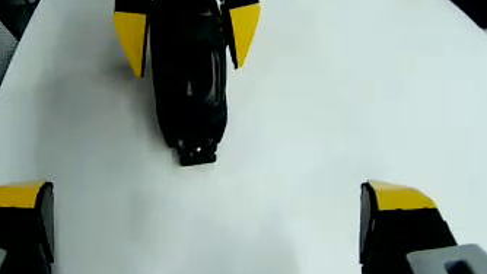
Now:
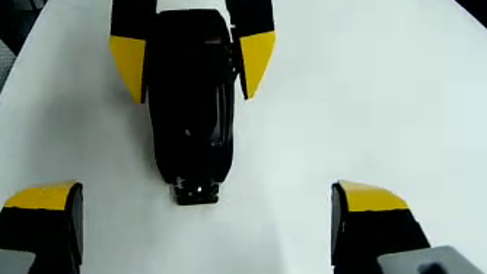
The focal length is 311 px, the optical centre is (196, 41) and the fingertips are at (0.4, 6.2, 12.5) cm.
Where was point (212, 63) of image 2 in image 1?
[206, 30]
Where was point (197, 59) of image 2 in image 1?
[193, 26]
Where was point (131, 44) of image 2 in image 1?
[134, 18]
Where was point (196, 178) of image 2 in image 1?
[195, 138]
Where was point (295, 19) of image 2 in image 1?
[281, 3]
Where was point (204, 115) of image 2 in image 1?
[202, 77]
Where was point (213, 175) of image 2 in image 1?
[211, 134]
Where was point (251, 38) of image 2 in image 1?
[239, 10]
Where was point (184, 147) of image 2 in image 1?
[185, 109]
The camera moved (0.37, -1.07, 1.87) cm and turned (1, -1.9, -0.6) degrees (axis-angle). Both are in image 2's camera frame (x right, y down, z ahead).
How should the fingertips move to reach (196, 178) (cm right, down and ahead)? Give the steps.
Same point in image 1: (195, 138)
Lens distortion: too large to triangulate
Depth by eye ≈ 15.6 cm
Right of the camera ≈ 0.0 cm
Down from the camera ≈ 7.4 cm
From the fingertips = (right, down, depth) - fingertips = (0.0, 7.4, 15.6) - (0.4, 6.2, 12.5) = (-0.4, 1.2, 3.1) cm
Would the fingertips close on that exact spot? no
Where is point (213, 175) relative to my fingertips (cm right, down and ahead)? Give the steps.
Same point in image 1: (211, 134)
Lens distortion: too large to triangulate
Depth by eye ≈ 15.7 cm
Right of the camera ≈ 0.9 cm
Down from the camera ≈ 7.3 cm
From the fingertips = (right, down, depth) - fingertips = (0.9, 7.3, 15.7) - (0.4, 6.2, 12.5) = (0.5, 1.1, 3.2) cm
Would the fingertips close on that exact spot? no
